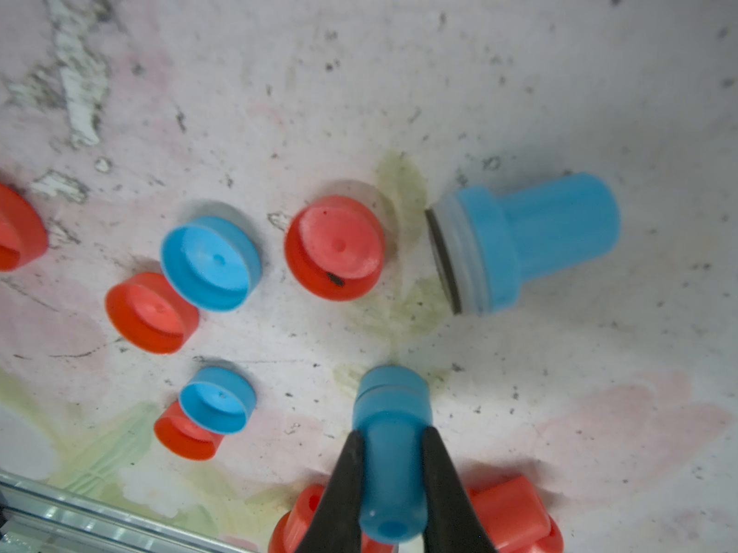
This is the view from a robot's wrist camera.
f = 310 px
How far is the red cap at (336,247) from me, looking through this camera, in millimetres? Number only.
87
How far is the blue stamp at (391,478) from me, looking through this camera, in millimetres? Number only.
73
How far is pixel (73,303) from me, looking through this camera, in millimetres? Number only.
119
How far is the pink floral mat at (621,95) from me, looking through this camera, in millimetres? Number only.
61
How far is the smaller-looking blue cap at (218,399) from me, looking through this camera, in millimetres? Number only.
128
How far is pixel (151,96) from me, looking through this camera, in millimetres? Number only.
79
